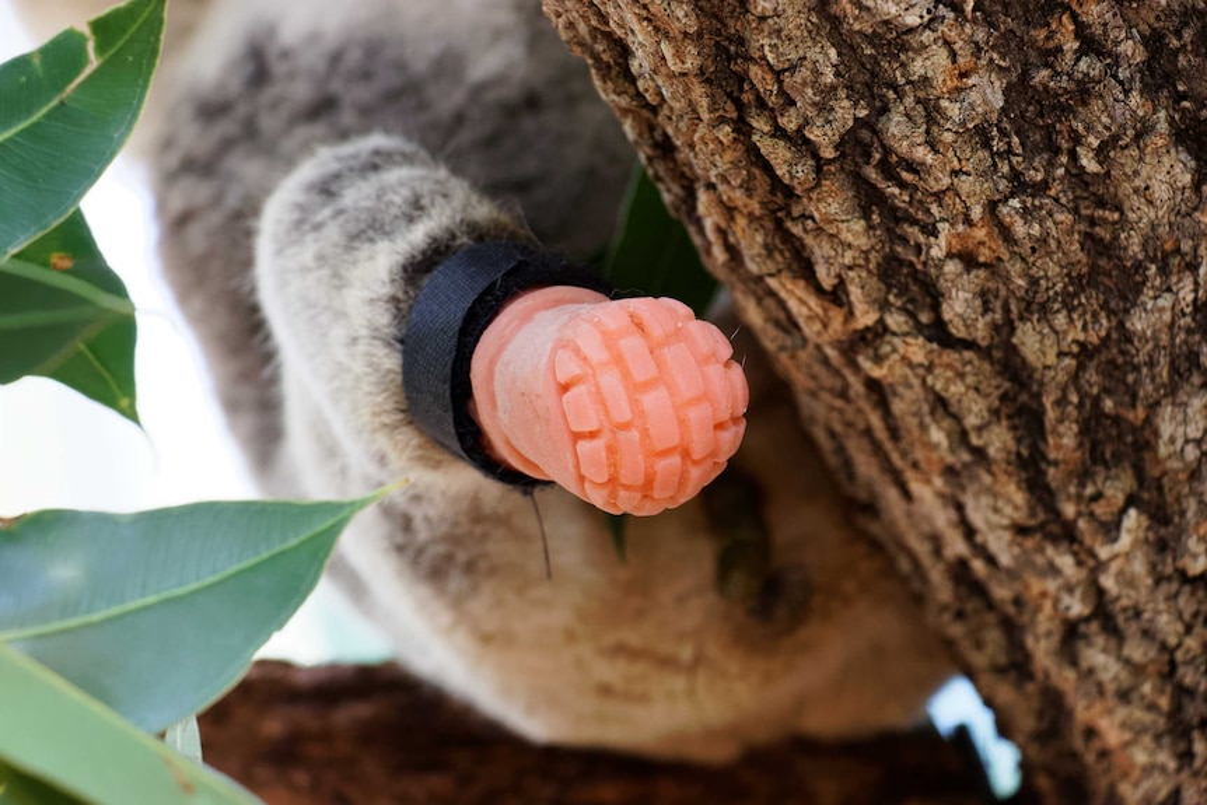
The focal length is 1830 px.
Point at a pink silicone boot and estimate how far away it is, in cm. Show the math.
Pixel: (609, 398)
Edges: (475, 359), (741, 434)
Apparent size = √((741 - 475)² + (434 - 359)²) = 276 px
Real size ≈ 4.7 cm
Depth = focal length × real size / apparent size = 1830 × 4.7 / 276 = 31.2 cm
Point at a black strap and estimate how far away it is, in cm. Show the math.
Pixel: (461, 332)
Edges: (433, 438), (506, 242)
Apparent size = √((506 - 433)² + (438 - 242)²) = 209 px
Real size ≈ 4.2 cm
Depth = focal length × real size / apparent size = 1830 × 4.2 / 209 = 36.8 cm
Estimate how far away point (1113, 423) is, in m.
0.355
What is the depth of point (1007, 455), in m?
0.363
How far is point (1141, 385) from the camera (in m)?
0.348
